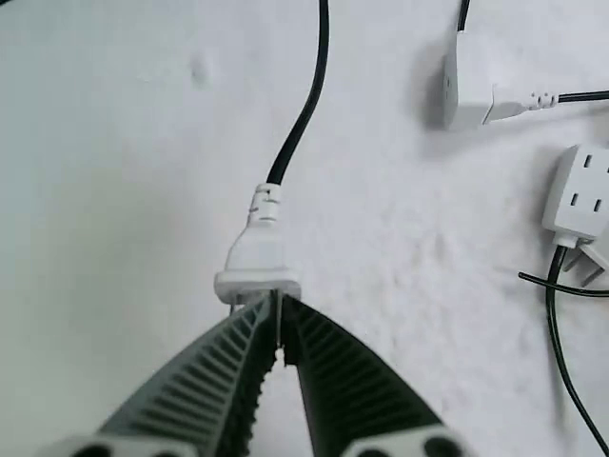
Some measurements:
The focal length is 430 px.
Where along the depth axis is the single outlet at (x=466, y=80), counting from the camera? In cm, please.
around 23.9 centimetres
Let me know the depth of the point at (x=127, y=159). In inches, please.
around 12.7 inches
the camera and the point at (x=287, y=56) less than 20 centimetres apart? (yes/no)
no
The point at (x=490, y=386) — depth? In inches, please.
around 10.4 inches
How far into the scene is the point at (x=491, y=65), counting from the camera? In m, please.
around 0.263 metres
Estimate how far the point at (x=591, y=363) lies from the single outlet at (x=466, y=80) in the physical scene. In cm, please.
around 17.9 centimetres
